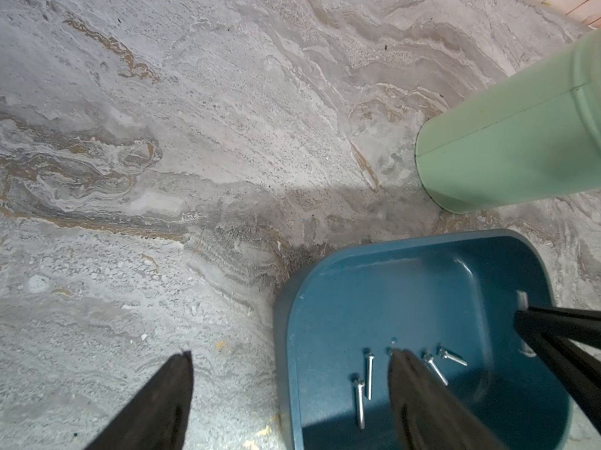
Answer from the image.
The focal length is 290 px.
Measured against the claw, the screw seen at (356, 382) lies right.
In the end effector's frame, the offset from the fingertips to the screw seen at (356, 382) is 0.053 m right, 0.139 m down and 0.081 m forward.
